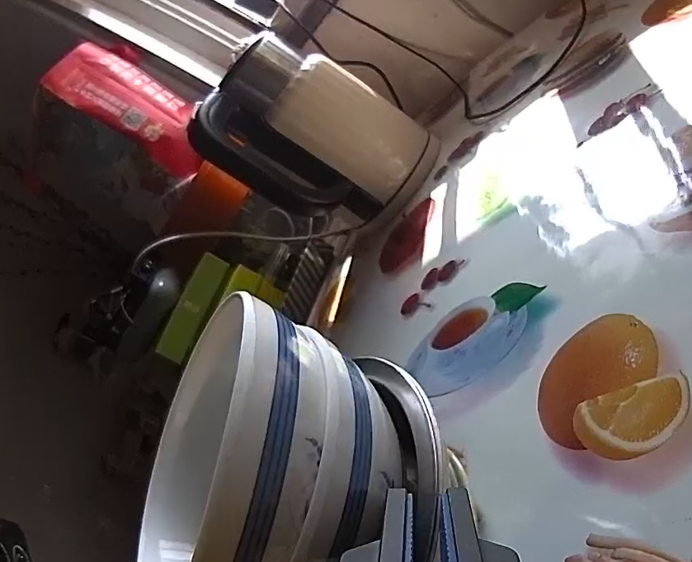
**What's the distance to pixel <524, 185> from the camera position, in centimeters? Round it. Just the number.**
34

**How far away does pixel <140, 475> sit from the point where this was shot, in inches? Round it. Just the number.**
40

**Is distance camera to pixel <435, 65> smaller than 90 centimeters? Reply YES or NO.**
YES.

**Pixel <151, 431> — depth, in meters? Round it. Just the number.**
0.99

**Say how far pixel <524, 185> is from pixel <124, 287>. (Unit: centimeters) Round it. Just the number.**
56

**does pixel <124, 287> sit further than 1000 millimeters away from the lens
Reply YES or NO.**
NO.

